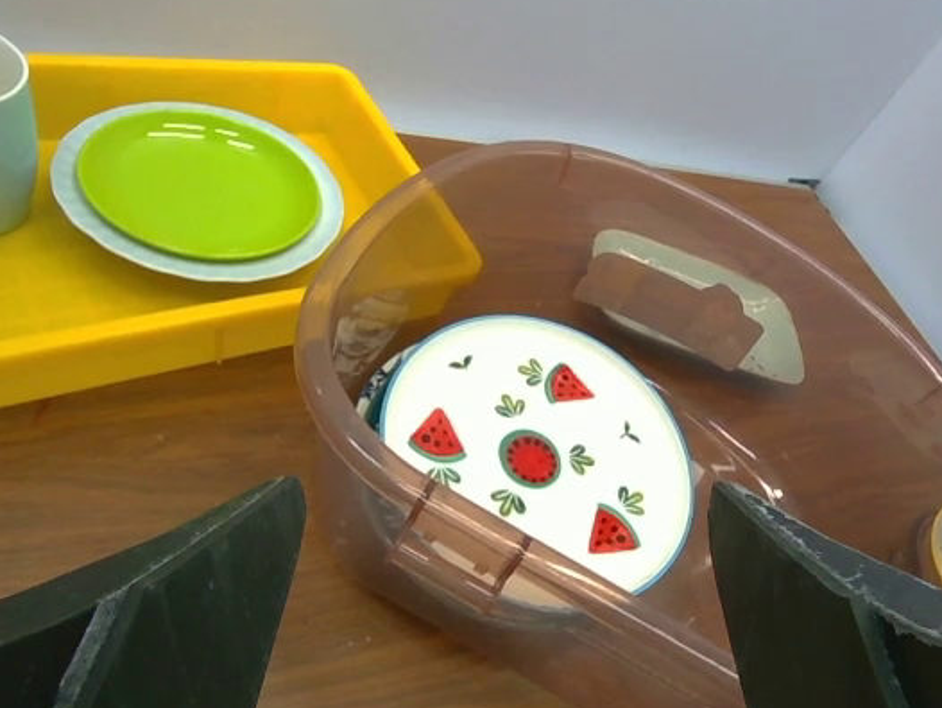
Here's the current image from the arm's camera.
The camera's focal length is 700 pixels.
**Question:** If the robot turned its wrist camera as little as possible so that the yellow tray at pixel (25,285) just slipped out of view, would it turn right or left?
**Answer:** Right.

**Question:** Ignoring the half of the frame that the white plate at pixel (298,257) is missing from, which half remains to look at, left or right?
**Answer:** Left.

**Question:** Is the left half of the image free of the lime plate at pixel (197,185)?
**Answer:** No.

